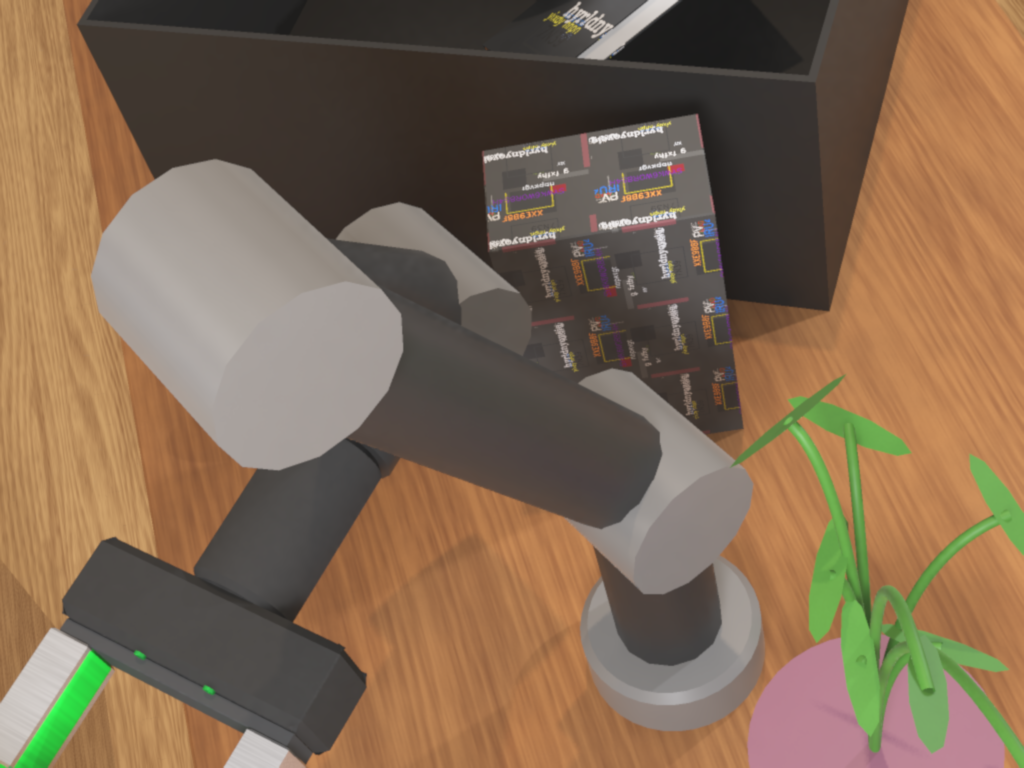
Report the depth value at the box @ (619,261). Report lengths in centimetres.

79.1 cm

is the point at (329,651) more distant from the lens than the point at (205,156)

no

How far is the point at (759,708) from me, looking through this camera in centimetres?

70.7 cm

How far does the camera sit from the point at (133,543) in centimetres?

208.4 cm

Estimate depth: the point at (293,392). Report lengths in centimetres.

49.0 cm

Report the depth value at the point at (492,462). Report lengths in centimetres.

59.5 cm

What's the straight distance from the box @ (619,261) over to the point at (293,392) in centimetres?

32.6 cm

